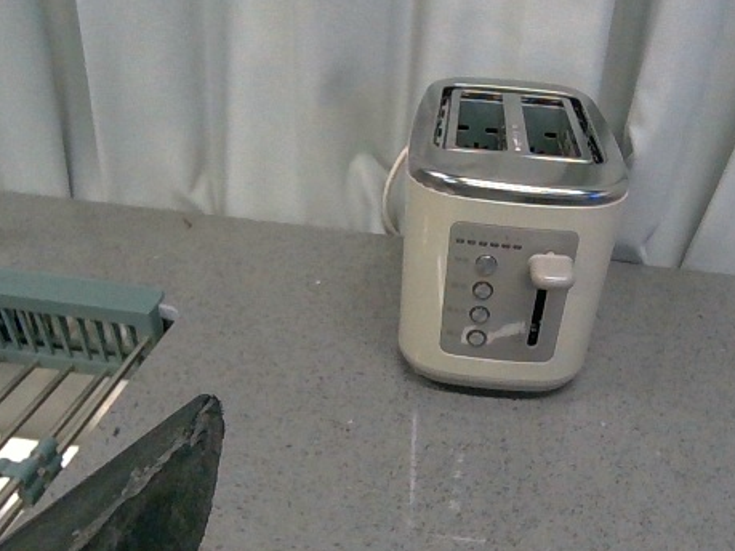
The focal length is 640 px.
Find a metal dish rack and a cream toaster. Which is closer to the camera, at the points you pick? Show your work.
Metal dish rack: pixel (23, 372), depth ≈ 58.1 cm
Cream toaster: pixel (516, 180), depth ≈ 40.2 cm
Comparison: 40.2 < 58.1
Closer to the camera: cream toaster
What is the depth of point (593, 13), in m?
0.554
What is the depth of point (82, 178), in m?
0.732
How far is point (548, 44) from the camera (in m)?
0.575
